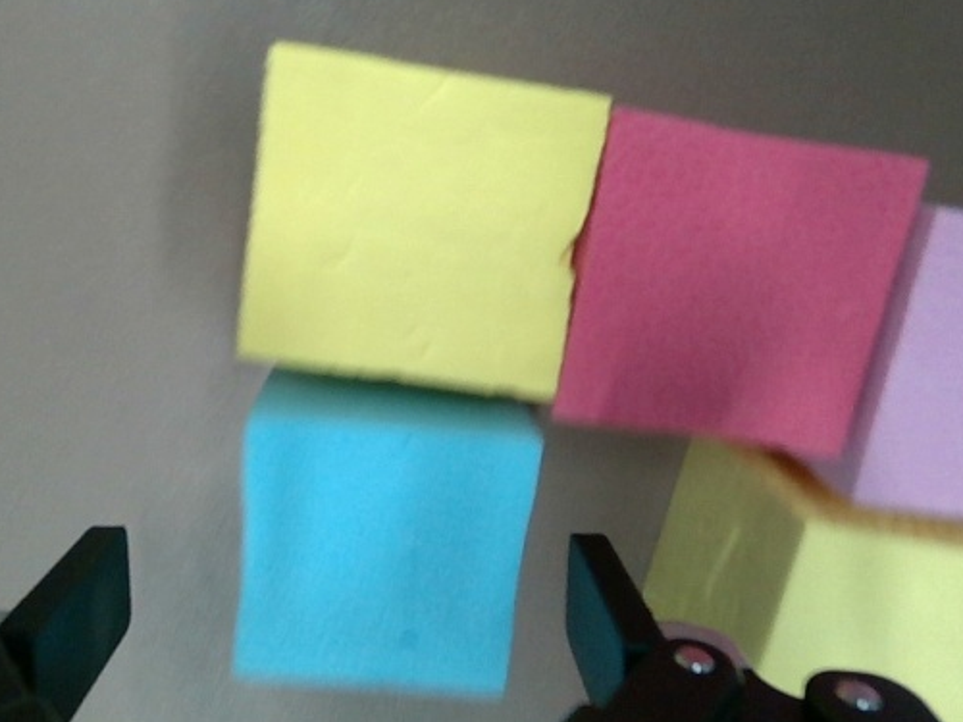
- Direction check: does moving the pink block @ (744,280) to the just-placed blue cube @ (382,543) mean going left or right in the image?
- left
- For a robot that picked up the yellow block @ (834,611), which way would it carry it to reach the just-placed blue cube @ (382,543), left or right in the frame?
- left
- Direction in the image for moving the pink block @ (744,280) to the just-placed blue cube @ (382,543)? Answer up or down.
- down
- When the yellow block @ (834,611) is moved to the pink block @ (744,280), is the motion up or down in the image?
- up
